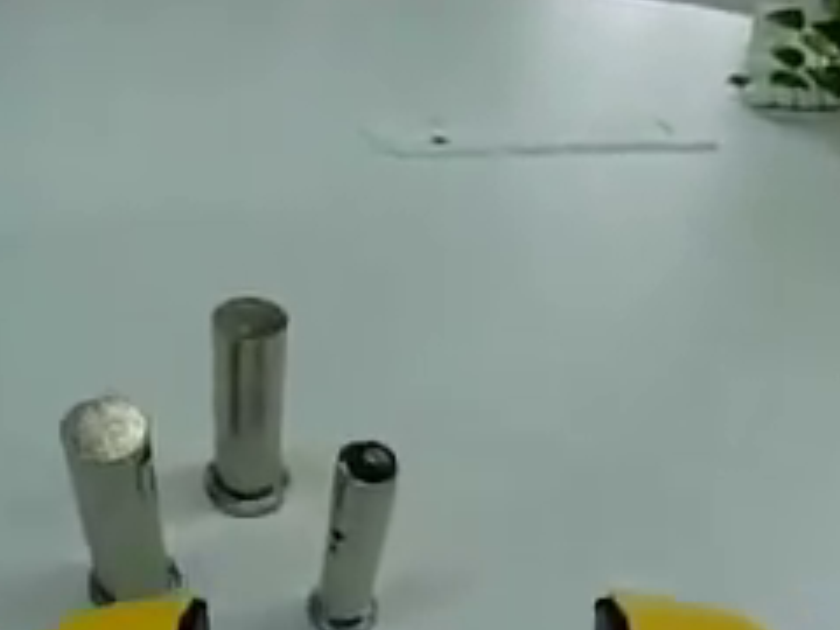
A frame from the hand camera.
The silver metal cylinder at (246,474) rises 6 centimetres from the tabletop.
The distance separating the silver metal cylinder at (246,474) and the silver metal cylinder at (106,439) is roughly 7 centimetres.
